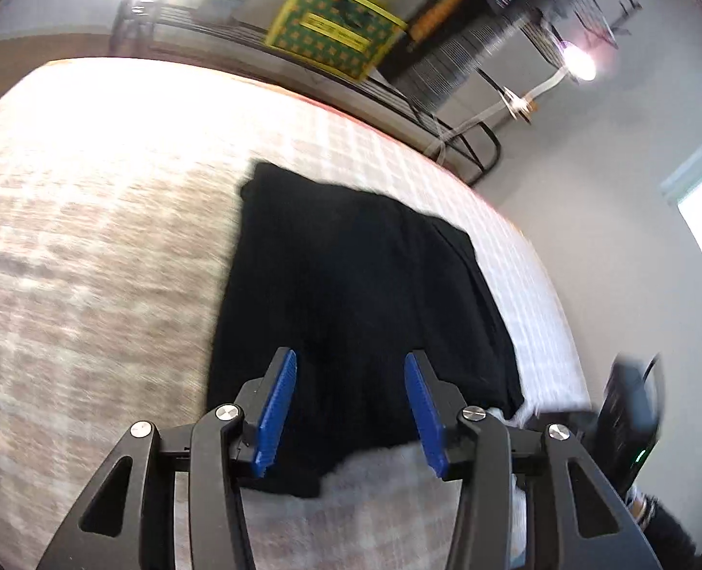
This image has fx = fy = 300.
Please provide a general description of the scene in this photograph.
A black garment lies on a surface covered with a checked, light-coloured cloth, with two gripper fingers bearing blue pads in the foreground. Behind the surface are a dark metal frame, a green and yellow patterned item and a bright light. Part of another dark mechanical device is visible at the lower right.
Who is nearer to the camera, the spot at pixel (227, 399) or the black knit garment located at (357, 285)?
the spot at pixel (227, 399)
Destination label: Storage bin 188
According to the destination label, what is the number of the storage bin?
The storage bin number is 188.
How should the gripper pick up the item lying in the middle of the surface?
It should gently pinch a fold or edge of the fabric and lift it slowly.
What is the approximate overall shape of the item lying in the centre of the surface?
It is roughly rectangular, with uneven edges.
